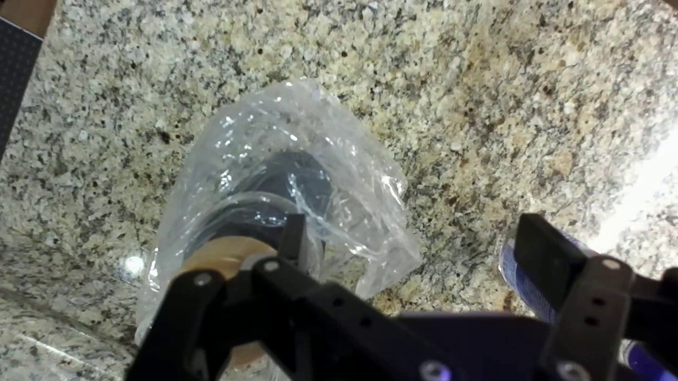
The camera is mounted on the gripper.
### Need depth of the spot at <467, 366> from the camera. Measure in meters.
The depth is 0.081 meters.

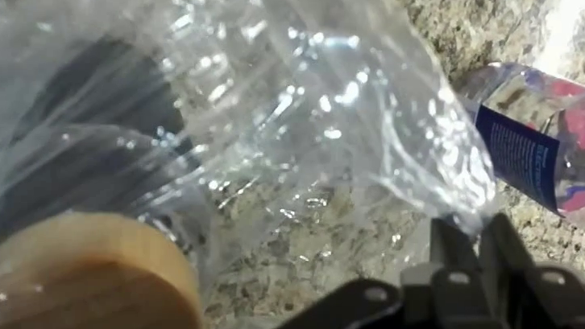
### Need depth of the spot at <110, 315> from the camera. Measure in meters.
The depth is 0.130 meters.

